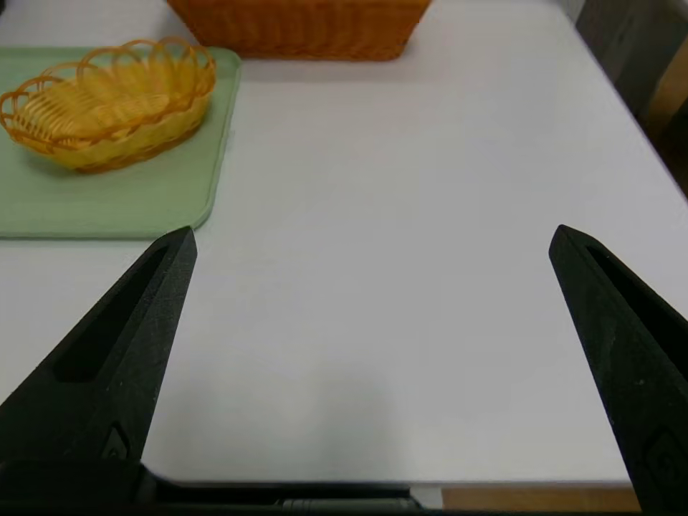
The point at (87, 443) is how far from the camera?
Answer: 6.4 cm
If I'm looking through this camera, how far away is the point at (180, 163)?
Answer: 40.0 cm
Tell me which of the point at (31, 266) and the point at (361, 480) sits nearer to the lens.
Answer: The point at (361, 480)
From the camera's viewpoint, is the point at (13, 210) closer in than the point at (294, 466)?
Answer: Nope
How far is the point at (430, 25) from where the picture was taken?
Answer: 57.3 cm
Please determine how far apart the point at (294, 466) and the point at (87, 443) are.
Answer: 21.2 cm
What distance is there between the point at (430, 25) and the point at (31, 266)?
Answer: 50.4 cm
